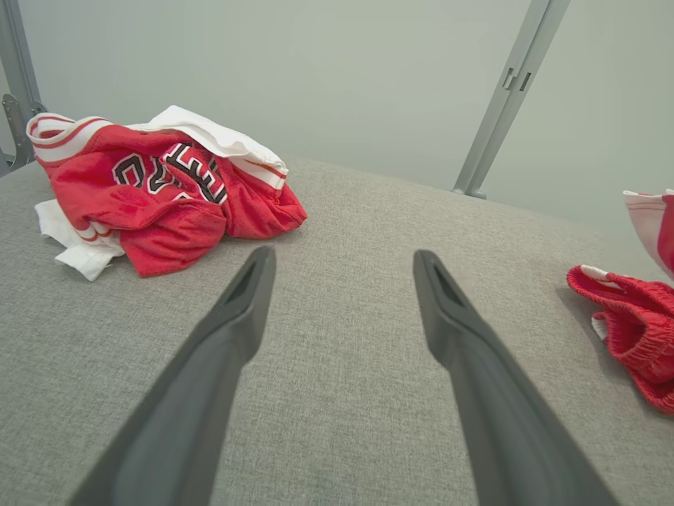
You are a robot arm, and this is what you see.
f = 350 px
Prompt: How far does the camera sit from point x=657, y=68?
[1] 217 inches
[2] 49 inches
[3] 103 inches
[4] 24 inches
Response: 4

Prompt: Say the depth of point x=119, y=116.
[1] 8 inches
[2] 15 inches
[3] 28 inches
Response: 3

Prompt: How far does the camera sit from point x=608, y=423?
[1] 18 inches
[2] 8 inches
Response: 2

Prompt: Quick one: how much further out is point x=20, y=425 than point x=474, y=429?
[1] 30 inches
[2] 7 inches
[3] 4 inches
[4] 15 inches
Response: 3

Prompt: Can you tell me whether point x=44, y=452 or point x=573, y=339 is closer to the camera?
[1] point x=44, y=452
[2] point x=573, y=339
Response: 1

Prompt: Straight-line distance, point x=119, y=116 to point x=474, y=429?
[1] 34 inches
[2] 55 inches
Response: 1

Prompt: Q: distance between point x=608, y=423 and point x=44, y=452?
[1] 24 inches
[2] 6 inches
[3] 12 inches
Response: 3

